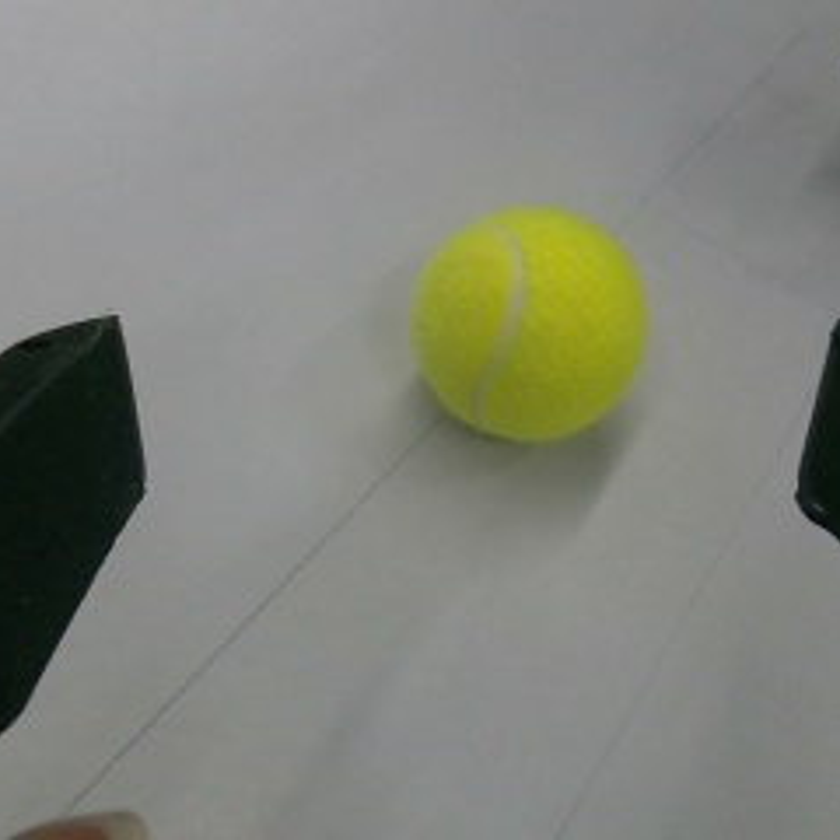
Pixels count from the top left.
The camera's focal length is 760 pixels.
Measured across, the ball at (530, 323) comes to 2.5 in.
